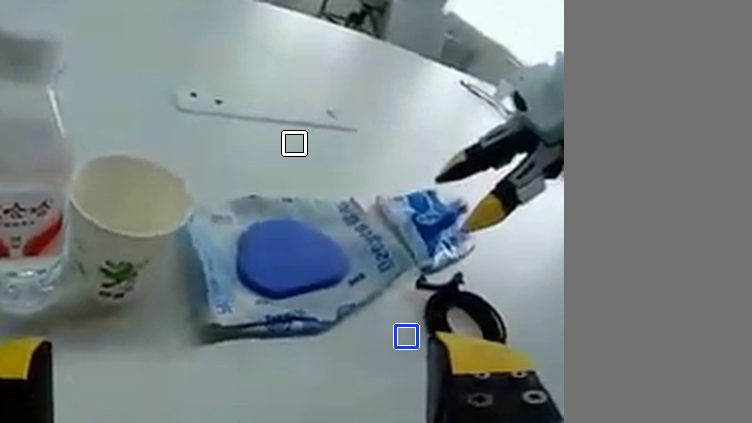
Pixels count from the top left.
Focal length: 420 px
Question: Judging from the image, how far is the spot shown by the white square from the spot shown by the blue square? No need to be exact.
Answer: 27 cm.

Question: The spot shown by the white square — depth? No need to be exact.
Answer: 52 cm.

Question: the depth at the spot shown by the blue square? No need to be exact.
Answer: 35 cm.

